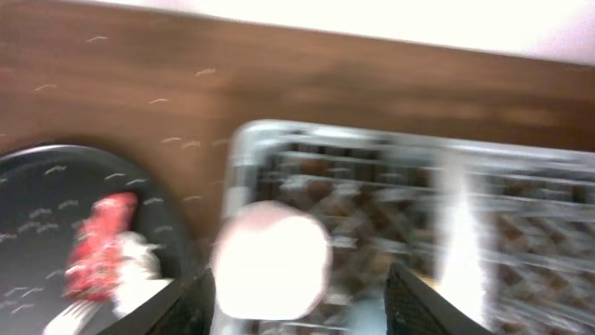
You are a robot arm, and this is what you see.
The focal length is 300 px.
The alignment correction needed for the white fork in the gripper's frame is 10.7 in left and 9.7 in down.
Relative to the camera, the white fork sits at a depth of 14.2 in.
